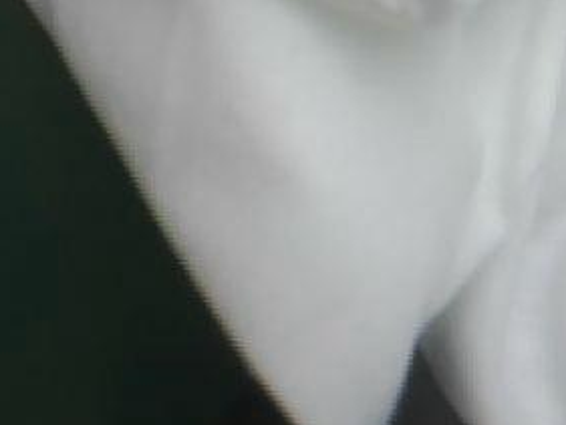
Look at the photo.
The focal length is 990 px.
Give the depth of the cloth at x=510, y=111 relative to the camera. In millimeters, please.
119 millimeters
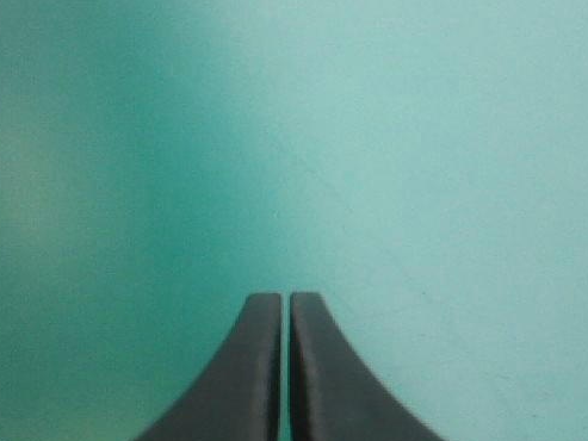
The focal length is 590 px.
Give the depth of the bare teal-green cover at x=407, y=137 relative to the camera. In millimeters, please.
371 millimeters
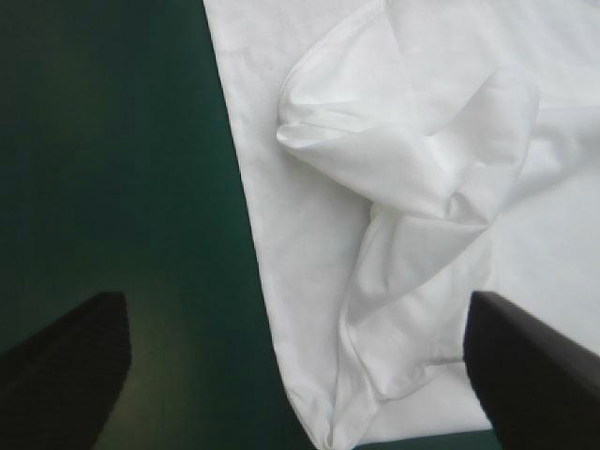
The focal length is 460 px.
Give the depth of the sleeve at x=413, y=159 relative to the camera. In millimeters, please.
250 millimeters
